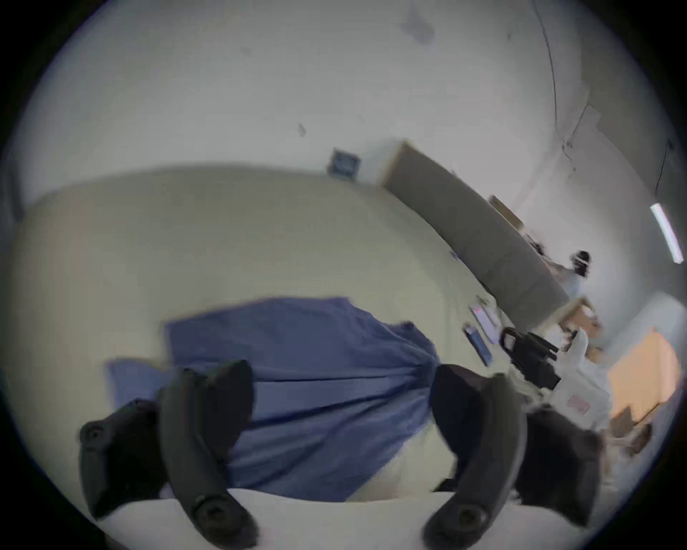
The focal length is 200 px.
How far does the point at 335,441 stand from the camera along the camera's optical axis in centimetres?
24.4

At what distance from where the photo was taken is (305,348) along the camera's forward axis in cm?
33.1

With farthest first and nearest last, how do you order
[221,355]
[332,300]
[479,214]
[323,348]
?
[479,214] > [332,300] > [323,348] > [221,355]

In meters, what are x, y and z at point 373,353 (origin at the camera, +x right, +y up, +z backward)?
(0.058, -0.151, -0.376)

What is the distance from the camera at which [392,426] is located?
0.288m

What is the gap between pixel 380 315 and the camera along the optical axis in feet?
1.492

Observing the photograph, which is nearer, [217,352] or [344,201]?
[217,352]

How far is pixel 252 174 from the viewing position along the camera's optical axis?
0.665 m

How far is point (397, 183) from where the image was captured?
1.067 m

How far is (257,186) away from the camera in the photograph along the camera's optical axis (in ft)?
2.016

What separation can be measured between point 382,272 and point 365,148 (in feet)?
2.711

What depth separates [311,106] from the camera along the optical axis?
0.679 m

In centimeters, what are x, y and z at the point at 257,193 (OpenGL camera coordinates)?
(-28.1, 26.8, -58.4)

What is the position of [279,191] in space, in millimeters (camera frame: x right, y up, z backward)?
(-223, 295, -648)

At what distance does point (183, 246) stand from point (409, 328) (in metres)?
0.544

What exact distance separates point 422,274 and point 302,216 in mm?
427

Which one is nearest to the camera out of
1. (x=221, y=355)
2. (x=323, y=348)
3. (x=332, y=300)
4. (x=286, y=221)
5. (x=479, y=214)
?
(x=221, y=355)

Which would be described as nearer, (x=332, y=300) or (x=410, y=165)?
(x=332, y=300)

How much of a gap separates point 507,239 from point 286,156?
1051mm

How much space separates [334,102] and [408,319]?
94.7 cm

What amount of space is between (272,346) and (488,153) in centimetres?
250.4

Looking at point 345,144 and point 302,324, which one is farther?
point 345,144

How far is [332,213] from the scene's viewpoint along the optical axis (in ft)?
2.200
